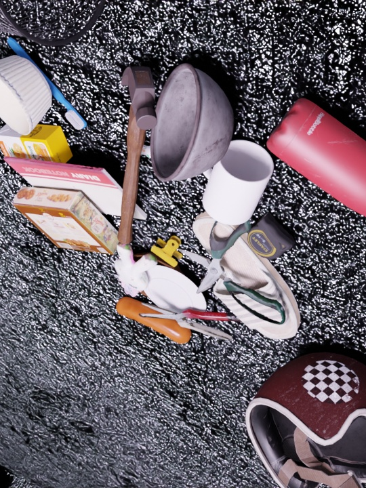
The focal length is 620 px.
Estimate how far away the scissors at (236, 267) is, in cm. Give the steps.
Opposite edges: (266, 217), (267, 337)
Actual size across the line of sight ≈ 18.1 cm
Size in pixels = sqrt((267 - 266)^2 + (337 - 217)^2) = 120 px
Distance = focal length * actual size / size in pixels = 620 * 18.1 / 120 = 93.5 cm
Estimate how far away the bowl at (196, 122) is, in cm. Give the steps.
Opposite edges: (188, 63), (188, 178)
Actual size across the line of sight ≈ 14.4 cm
Size in pixels = 178 - 63 = 115 px
Distance = focal length * actual size / size in pixels = 620 * 14.4 / 115 = 77.6 cm
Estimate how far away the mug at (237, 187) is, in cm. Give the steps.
Opposite edges: (256, 143), (217, 221)
Actual size across the line of sight ≈ 11.8 cm
Size in pixels = sqrt((256 - 217)^2 + (221 - 143)^2) = 87 px
Distance = focal length * actual size / size in pixels = 620 * 11.8 / 87 = 84.1 cm
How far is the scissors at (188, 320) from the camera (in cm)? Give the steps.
Opposite edges: (140, 314), (232, 339)
Actual size across the line of sight ≈ 17.3 cm
Size in pixels = sqrt((232 - 140)^2 + (339 - 314)^2) = 95 px
Distance = focal length * actual size / size in pixels = 620 * 17.3 / 95 = 112.9 cm
